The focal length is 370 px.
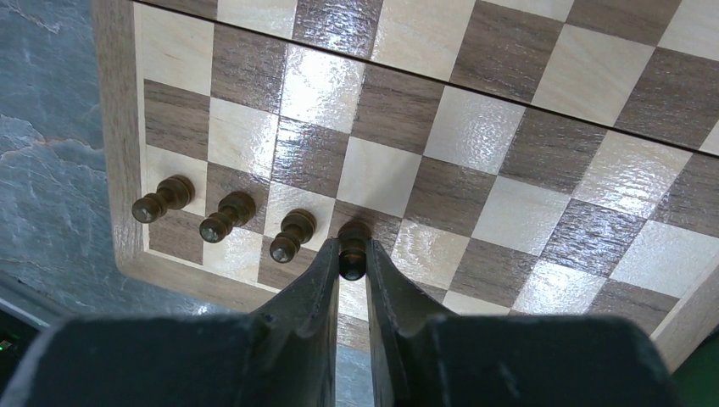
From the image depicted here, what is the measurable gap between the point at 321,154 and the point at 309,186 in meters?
0.02

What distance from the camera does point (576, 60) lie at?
0.408 ft

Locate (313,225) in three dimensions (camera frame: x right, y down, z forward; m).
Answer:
(-0.020, 0.009, 0.165)

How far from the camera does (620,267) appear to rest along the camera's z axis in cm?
15.3

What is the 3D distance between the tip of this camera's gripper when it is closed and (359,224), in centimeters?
1.8

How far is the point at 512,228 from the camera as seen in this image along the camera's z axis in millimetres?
153

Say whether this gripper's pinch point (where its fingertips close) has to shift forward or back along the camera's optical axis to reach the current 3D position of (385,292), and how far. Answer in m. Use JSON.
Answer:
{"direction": "back", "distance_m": 0.059}

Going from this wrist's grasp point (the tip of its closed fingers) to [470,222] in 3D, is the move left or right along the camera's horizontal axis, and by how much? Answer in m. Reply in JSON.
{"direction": "right", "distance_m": 0.050}

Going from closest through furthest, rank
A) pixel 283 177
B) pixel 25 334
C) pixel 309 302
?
pixel 309 302 < pixel 283 177 < pixel 25 334

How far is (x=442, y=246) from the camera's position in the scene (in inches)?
6.41

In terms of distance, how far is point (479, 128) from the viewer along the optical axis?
13.9cm

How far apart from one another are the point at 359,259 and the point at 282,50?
0.282ft

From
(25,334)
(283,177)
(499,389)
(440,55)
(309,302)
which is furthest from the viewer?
(25,334)

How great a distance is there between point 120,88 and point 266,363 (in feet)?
0.54

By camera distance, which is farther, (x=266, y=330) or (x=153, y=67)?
(x=153, y=67)

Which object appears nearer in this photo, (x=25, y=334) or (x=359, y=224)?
(x=359, y=224)

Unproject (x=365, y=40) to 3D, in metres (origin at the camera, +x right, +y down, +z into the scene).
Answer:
(0.003, -0.060, 0.133)

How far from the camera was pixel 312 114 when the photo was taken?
0.485 ft

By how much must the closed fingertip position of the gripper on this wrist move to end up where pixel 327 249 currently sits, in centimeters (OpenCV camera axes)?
(-0.9, -0.1, -1.8)

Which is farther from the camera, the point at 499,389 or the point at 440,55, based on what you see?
the point at 440,55

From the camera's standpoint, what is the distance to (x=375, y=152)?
0.15 metres

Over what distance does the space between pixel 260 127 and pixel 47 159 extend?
15.2 cm

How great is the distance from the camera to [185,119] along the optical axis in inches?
6.24

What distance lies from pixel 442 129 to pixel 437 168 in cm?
1.6

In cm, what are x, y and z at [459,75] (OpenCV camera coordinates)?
(3.7, -4.7, 13.3)

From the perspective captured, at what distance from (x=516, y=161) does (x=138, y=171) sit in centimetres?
17.0

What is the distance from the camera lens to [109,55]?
153mm
